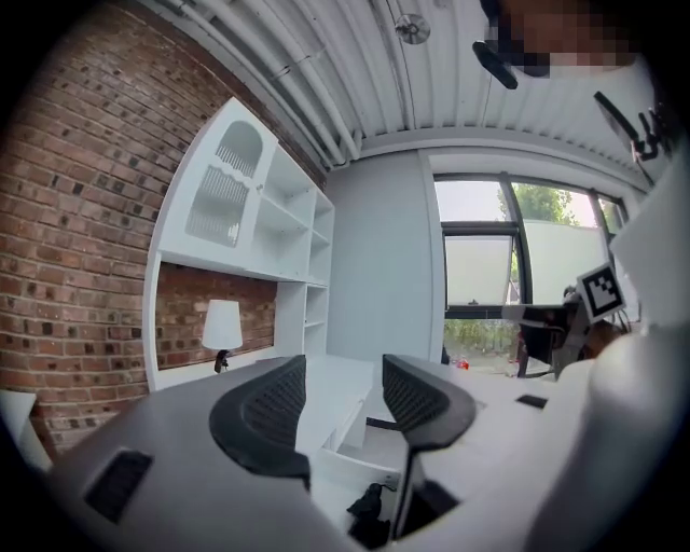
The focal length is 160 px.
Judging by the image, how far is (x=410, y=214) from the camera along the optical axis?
136.4 centimetres

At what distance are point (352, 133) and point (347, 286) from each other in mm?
1703

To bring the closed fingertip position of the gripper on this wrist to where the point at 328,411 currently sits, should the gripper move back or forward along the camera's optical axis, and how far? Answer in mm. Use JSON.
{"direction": "forward", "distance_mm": 398}

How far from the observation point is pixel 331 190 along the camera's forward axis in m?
1.725

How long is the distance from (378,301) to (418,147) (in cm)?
164.6

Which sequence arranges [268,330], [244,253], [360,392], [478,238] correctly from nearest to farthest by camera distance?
1. [244,253]
2. [360,392]
3. [268,330]
4. [478,238]

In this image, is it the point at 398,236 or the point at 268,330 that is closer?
the point at 268,330

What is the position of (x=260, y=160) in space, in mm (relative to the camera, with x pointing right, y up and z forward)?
(-357, 484, 560)

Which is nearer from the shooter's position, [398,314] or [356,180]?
[398,314]

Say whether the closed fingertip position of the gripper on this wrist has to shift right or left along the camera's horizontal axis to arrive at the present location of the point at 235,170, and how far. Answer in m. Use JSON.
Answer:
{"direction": "left", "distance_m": 0.404}

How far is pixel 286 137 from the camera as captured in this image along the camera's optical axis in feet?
3.637

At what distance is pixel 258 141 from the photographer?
536mm

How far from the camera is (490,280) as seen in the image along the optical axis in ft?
4.414

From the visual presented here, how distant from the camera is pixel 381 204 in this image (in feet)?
4.849

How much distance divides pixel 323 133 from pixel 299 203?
2.420 ft

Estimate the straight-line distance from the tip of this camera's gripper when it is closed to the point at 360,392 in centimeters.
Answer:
76.8

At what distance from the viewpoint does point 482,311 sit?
1243 mm

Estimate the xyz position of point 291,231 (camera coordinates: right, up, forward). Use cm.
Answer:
(-33.9, 27.4, 99.0)

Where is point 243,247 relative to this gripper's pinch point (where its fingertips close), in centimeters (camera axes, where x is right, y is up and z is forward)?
(-37.1, 14.9, 41.3)

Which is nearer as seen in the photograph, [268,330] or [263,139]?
[263,139]

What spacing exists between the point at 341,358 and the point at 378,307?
0.513 m

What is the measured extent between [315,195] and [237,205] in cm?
61.1

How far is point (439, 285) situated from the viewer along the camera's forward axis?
119.3cm

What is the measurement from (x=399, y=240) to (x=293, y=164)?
1007 mm

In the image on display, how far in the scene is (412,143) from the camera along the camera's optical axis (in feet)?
4.431

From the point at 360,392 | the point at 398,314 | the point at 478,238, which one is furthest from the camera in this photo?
the point at 478,238

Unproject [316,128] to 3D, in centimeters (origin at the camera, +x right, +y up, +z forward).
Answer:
(-23.6, 120.9, 107.4)
